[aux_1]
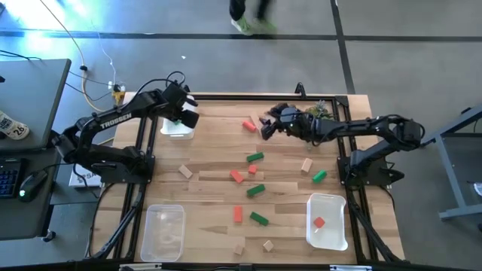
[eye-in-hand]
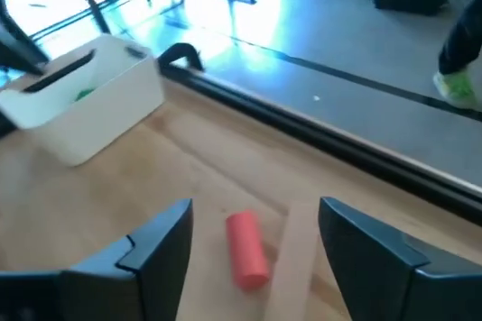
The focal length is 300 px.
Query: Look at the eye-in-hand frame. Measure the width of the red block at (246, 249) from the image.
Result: About 1.2 inches.
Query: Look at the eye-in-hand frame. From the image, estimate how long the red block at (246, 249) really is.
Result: Estimated 2.7 inches.
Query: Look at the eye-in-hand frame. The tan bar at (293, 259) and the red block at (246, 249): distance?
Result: About 2.0 inches, straight-line.
